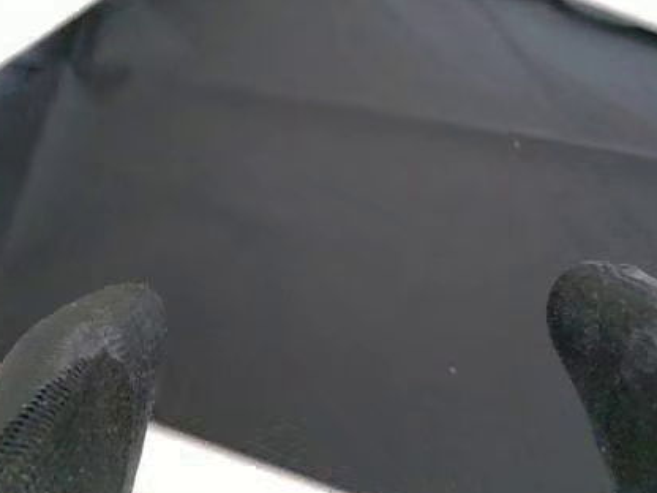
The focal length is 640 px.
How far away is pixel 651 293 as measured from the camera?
86mm

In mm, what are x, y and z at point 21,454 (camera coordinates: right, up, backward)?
(-30, -20, -62)

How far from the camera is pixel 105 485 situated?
0.077 metres

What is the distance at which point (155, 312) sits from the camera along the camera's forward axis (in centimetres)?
9.6

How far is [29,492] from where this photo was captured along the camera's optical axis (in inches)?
2.42

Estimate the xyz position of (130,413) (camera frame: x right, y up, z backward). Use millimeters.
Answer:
(-26, -22, -84)

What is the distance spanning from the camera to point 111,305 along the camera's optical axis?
0.283ft

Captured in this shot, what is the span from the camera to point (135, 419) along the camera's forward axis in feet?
0.282

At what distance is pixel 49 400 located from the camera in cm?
6.6

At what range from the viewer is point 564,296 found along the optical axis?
100mm

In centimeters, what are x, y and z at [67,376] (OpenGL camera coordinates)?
(-2.9, -1.4, -7.0)

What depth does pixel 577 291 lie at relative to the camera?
96mm
